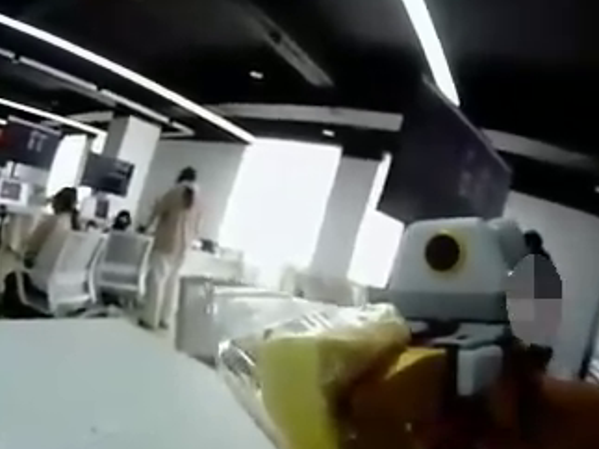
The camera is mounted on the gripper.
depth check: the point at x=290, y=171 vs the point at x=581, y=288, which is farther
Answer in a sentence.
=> The point at x=290, y=171 is the more distant one.
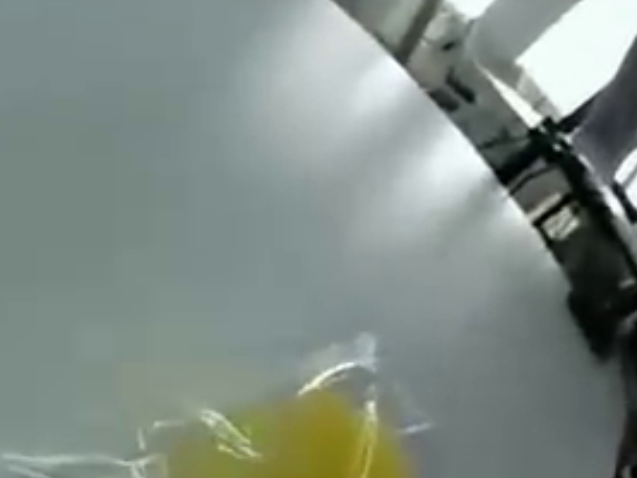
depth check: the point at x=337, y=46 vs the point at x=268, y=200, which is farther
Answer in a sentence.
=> The point at x=337, y=46 is the more distant one.
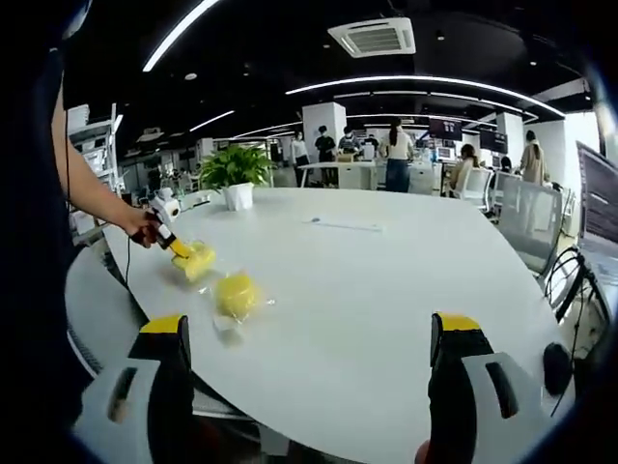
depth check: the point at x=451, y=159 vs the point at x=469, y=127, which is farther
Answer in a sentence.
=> The point at x=469, y=127 is the more distant one.
